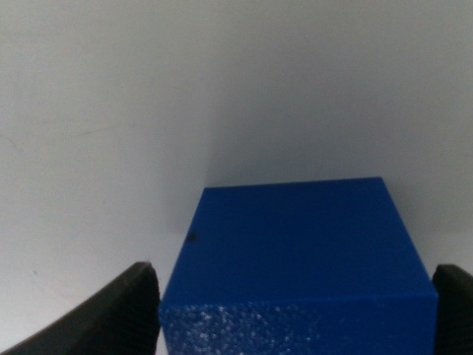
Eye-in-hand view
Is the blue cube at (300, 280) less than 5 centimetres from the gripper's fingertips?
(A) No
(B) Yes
(B) Yes
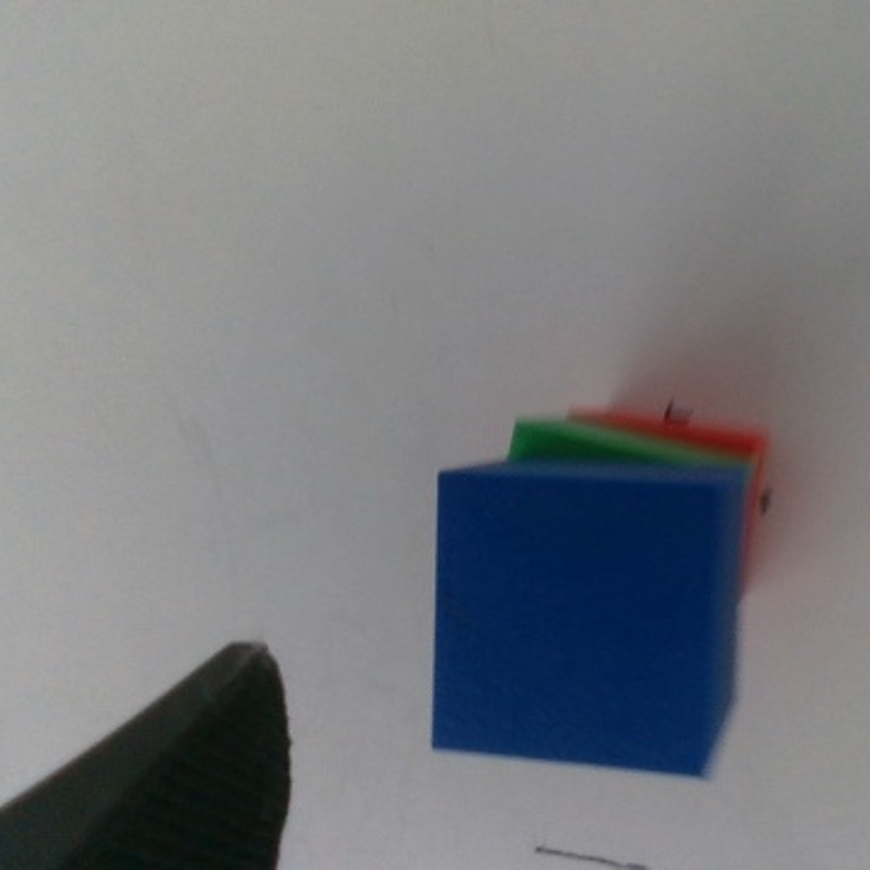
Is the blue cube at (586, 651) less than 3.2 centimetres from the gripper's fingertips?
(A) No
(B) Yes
(A) No
